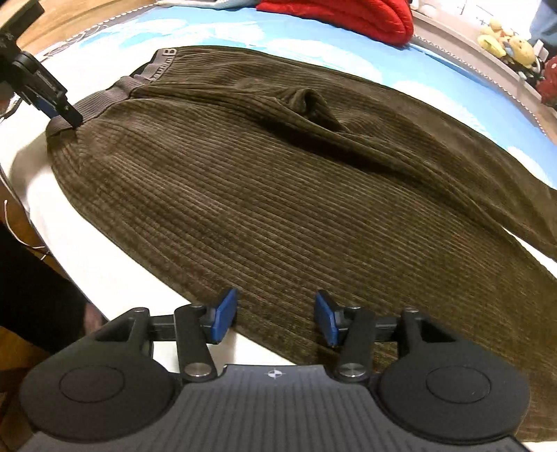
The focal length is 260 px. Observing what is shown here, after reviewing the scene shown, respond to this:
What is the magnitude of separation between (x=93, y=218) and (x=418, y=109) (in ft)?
1.695

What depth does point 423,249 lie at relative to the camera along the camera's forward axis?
23.0 centimetres

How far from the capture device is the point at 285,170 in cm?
25.9

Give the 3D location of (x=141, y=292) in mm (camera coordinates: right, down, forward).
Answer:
(-109, 47, 189)

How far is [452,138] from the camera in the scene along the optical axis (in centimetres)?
34.5

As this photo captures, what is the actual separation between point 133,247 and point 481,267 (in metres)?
0.358

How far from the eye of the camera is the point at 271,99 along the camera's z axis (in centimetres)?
27.4

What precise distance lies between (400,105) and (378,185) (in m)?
0.226

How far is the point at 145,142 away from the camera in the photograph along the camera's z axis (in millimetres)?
256

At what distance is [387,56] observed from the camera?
23.23 inches

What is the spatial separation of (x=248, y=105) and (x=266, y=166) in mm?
90

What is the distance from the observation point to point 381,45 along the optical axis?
0.653 metres

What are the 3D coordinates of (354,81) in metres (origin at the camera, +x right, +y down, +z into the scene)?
(0.139, -0.276, 0.397)

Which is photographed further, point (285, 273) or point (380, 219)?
point (380, 219)

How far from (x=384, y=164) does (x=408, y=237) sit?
88 mm

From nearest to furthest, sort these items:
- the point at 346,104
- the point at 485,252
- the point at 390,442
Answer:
the point at 390,442 < the point at 485,252 < the point at 346,104

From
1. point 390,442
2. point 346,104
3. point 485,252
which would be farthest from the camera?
point 346,104

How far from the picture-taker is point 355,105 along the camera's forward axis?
336mm

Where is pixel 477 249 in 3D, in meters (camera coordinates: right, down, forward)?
(0.234, 0.017, 0.238)

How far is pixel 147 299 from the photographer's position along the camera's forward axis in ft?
0.613

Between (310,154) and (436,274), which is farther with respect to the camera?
(310,154)

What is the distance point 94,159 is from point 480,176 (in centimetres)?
51.3

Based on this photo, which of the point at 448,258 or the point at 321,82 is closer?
the point at 448,258
